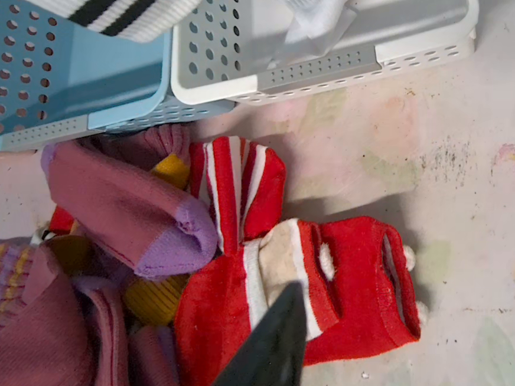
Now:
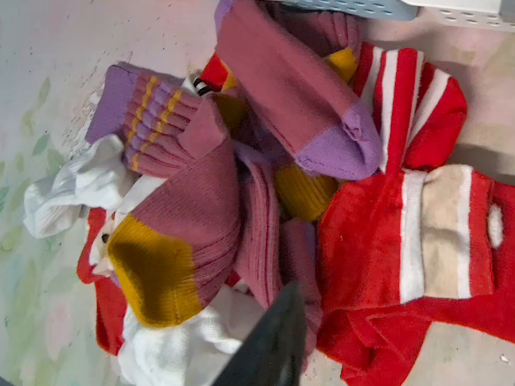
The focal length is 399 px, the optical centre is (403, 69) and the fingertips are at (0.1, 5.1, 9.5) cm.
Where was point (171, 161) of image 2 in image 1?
[16, 321]
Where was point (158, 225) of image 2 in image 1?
out of view
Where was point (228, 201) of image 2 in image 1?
[69, 336]
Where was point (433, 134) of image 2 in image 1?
[260, 202]
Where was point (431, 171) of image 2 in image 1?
[265, 235]
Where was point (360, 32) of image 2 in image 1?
[186, 135]
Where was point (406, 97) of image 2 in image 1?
[228, 179]
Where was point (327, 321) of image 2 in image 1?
out of view
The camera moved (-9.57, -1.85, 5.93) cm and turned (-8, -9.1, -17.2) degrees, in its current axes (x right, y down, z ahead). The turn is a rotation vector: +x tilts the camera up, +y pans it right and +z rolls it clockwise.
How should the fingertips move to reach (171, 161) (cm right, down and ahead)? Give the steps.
Match in image 1: (16, 321)
Lens distortion: small
With the camera's turn undone = (16, 321) rotated by (8, 9.1, 17.2) degrees = (100, 131)
Disparity in x = 100 - 171 = -71 px
Pixels from centre = 100 - 403 = -303 px
Depth = (focal length · move right - pixels from centre · move ahead) / disparity = (399 · (-9.57) - (-303) · 5.93) / (-71) = (-3818.43 - (-1796.79)) / (-71) = -2021.64 / (-71) = 28.5 cm
Right of the camera ≈ -16.6 cm
Down from the camera ≈ 6.2 cm
Offset = (right, down, depth) - fingertips = (-16.6, 6.2, 28.5) - (0.1, 5.1, 9.5) = (-16.7, 1.1, 19.0) cm
Between the fingers? no
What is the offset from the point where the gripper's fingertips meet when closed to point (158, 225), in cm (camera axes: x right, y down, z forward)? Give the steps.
Match in image 1: out of view, so can't triangulate
Depth ≈ 22.6 cm
Right of the camera ≈ -13.9 cm
Down from the camera ≈ 8.3 cm
Offset = (right, down, depth) - fingertips = (-13.9, 8.3, 22.6) - (0.1, 5.1, 9.5) = (-14.0, 3.2, 13.1) cm
Between the fingers? no
